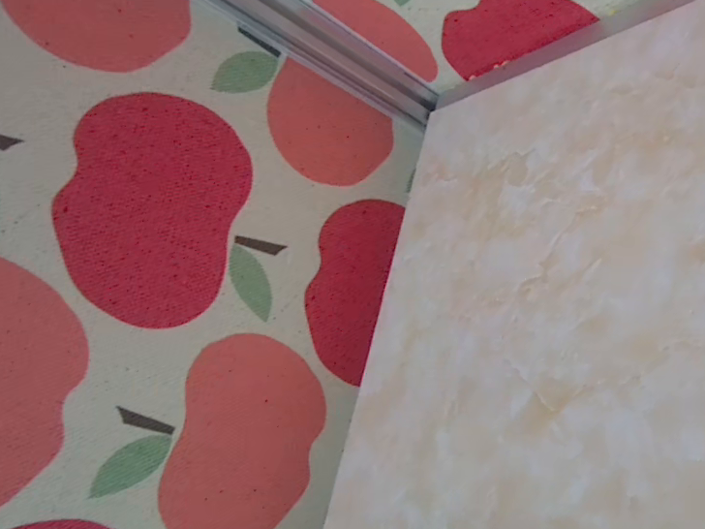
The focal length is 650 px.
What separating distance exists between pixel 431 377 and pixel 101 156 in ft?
1.032

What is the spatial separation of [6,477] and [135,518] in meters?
0.093

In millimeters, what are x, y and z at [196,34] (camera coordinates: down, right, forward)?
(-183, -120, 677)

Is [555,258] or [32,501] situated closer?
[555,258]

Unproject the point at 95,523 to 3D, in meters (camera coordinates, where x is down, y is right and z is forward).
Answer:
(0.202, -0.197, 0.605)

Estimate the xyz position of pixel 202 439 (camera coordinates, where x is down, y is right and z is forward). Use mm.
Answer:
(149, -124, 643)

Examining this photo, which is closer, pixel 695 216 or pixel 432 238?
pixel 695 216

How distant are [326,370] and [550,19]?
0.376 metres

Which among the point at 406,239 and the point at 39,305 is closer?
the point at 39,305

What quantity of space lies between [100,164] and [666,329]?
1.574 ft

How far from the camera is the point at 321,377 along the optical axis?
0.694 metres

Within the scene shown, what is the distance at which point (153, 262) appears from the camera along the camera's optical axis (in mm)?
643

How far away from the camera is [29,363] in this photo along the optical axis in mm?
599

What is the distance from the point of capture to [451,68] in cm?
67.7

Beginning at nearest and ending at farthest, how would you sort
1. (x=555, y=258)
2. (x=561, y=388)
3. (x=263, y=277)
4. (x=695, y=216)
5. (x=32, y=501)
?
(x=695, y=216) → (x=561, y=388) → (x=555, y=258) → (x=32, y=501) → (x=263, y=277)

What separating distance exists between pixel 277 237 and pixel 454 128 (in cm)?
19.7

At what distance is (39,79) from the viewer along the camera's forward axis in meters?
0.624

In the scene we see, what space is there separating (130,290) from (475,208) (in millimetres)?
293

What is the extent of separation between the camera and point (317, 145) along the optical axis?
2.342ft

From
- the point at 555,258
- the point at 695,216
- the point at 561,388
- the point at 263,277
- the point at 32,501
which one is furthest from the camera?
the point at 263,277

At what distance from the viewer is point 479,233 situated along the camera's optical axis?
534 mm

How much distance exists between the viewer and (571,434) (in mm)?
370

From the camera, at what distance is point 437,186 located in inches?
24.66
